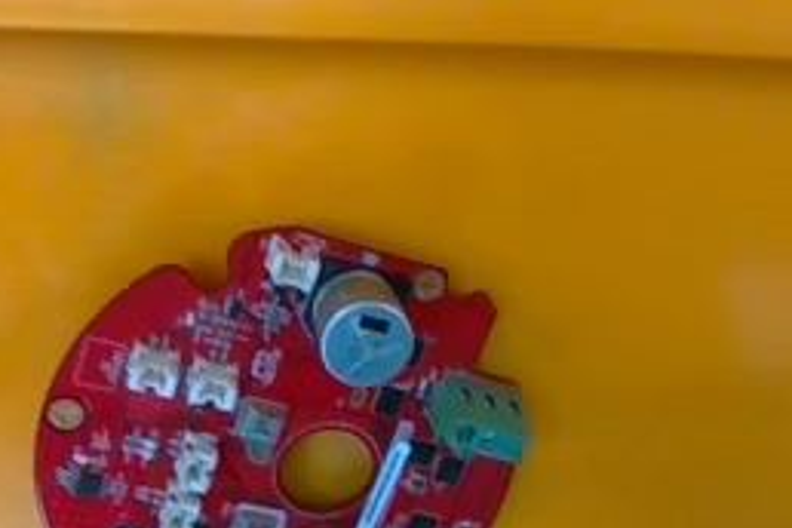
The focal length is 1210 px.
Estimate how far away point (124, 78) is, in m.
0.211
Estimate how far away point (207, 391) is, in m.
0.215
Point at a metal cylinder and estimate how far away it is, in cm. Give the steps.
Pixel: (357, 326)
Endpoints: (338, 278), (383, 382)
Size in pixels = √((383 − 338)² + (382 − 278)²) = 113 px
Physical size ≈ 2.0 cm
Distance = focal length × physical size / size in pixels = 1210 × 2.0 / 113 = 21.4 cm
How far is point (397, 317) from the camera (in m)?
0.205
